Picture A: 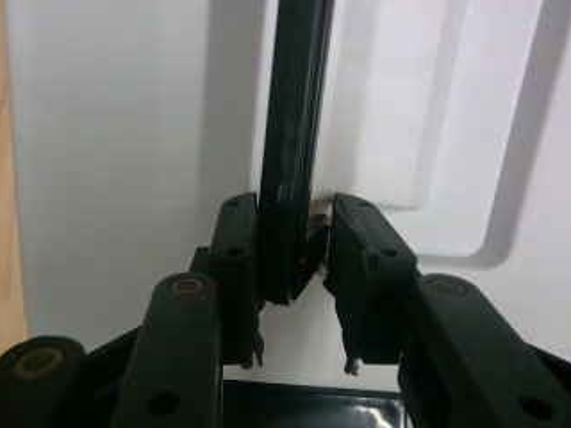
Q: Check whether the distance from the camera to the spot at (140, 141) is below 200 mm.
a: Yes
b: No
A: a
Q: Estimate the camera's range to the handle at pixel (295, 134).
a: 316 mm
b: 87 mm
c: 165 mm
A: b
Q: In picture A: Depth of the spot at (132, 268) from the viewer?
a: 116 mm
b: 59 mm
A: a
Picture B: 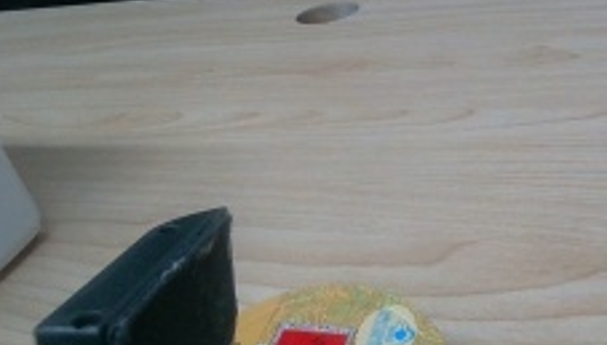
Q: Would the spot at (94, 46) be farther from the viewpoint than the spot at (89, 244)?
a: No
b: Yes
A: b
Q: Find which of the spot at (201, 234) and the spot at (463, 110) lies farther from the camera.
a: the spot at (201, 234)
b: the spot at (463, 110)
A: b
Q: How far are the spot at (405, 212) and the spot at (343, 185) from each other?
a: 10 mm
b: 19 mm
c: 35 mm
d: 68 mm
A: c
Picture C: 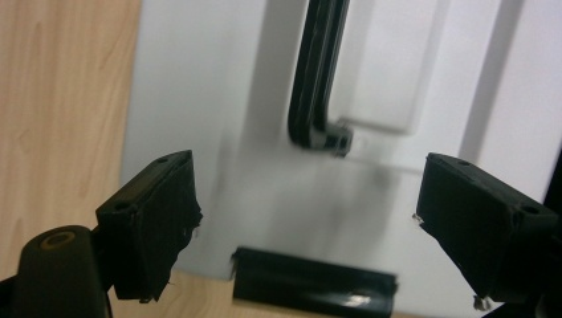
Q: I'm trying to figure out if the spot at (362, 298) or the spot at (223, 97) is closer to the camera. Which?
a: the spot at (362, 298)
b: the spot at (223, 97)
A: a
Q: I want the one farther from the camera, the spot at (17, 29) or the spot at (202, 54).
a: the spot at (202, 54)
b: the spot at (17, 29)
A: b
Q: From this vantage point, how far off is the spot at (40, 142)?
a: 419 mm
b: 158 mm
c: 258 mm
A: c
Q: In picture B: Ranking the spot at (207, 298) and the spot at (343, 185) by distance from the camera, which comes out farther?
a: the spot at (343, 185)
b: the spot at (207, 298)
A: a
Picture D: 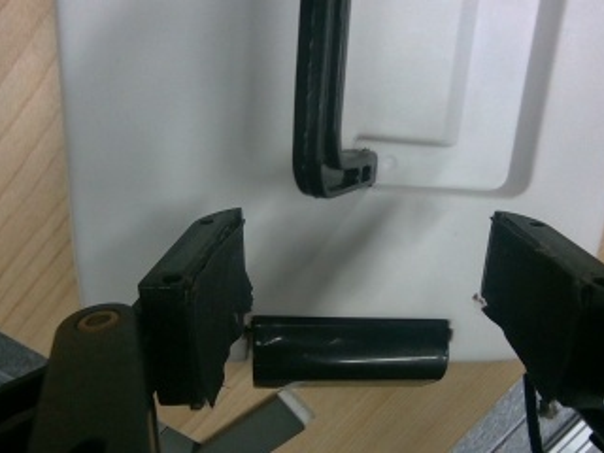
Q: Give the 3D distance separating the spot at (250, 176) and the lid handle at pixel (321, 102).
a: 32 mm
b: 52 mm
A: b
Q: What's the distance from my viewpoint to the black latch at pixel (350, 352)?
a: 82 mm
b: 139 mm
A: b
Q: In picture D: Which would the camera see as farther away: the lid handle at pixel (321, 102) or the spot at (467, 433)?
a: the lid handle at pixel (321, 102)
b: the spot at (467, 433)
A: b
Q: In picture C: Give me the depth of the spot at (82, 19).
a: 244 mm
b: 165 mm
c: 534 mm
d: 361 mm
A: a
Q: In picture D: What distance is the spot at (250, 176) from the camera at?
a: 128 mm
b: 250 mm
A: a
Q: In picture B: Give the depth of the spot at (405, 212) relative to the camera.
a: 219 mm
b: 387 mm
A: a
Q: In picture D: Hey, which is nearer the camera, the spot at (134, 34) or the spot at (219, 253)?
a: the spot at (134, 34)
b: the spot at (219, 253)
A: b
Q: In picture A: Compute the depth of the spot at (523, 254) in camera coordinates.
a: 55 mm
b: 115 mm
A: b
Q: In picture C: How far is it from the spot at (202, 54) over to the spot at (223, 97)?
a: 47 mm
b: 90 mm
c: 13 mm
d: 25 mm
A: d
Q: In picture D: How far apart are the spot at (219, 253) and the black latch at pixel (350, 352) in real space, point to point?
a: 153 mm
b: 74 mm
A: b
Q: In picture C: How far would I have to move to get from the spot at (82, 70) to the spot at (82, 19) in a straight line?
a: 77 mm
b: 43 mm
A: b
